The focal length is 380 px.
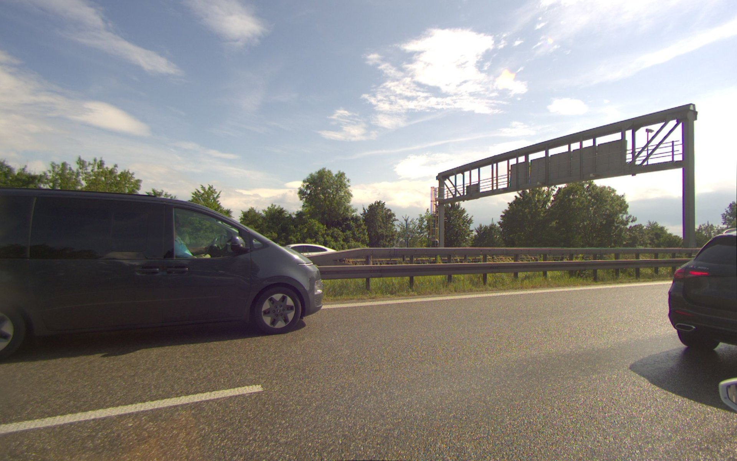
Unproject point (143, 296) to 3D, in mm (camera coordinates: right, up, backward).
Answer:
(-2935, -783, -4876)

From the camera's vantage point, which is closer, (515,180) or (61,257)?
(61,257)

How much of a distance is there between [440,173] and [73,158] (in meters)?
30.3

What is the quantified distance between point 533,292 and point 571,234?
45.7m

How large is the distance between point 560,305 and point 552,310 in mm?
485

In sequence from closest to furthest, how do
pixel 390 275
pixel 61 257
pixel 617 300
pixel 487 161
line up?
pixel 61 257 → pixel 617 300 → pixel 390 275 → pixel 487 161

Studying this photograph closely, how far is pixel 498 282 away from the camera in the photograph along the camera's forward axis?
11.2 meters

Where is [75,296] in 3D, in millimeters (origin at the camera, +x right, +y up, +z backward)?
(-3573, -727, -4567)

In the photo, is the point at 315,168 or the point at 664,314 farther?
the point at 315,168

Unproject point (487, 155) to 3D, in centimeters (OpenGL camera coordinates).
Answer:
(950, 608, -3084)

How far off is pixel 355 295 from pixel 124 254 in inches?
204

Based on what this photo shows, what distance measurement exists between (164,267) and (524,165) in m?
27.8

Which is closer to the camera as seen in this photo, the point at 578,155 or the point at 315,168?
the point at 578,155

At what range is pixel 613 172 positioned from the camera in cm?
2207

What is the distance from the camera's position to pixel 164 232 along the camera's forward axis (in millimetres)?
4991

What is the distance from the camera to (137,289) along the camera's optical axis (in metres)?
4.84

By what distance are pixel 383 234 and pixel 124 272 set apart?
48199 mm

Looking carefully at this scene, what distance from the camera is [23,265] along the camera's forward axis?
14.5 ft

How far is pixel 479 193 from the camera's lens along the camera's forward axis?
1252 inches

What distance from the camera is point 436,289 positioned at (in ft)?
33.0

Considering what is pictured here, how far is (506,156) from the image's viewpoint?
29.9 meters

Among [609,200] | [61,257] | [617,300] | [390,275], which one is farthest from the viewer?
[609,200]

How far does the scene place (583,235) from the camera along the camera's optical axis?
168 ft
